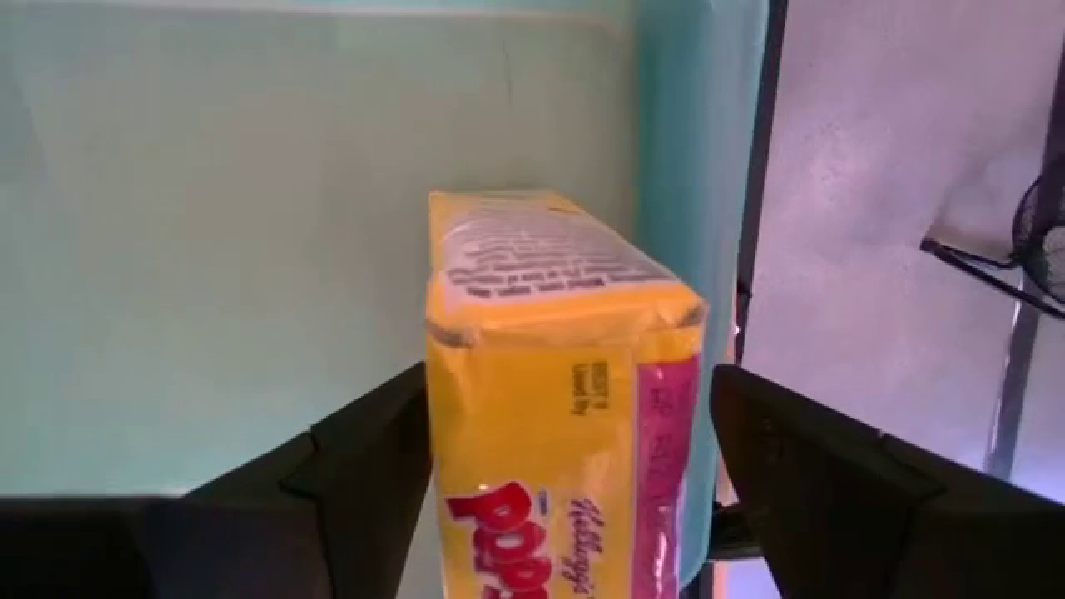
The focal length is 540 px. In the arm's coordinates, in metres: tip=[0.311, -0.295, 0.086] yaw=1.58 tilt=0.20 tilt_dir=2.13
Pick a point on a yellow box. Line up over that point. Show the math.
Yellow box: at (558, 391)
Spot straight below the gripper: (582, 388)
Gap right in the image ≈ -0.012 m
Gap up in the image ≈ 0.014 m
Image right, in the arm's axes = (cos(yaw), sin(yaw)) = (cos(1.58), sin(1.58)) = (-0.009, 1.000)
Image up, in the arm's axes = (-sin(yaw), cos(yaw)) = (-1.000, -0.009)
Move = gap right * image right + gap up * image up = -0.012 * (-0.009, 1.000) + 0.014 * (-1.000, -0.009) = (-0.014, -0.012) m
Target = tip + move = (0.311, -0.295) + (-0.014, -0.012) = (0.297, -0.307) m
Distance to move = sqrt((-0.014)^2 + (-0.012)^2) = 0.018 m
Lined up to begin with (within 0.02 m)? 0.018 < 0.02, so yes
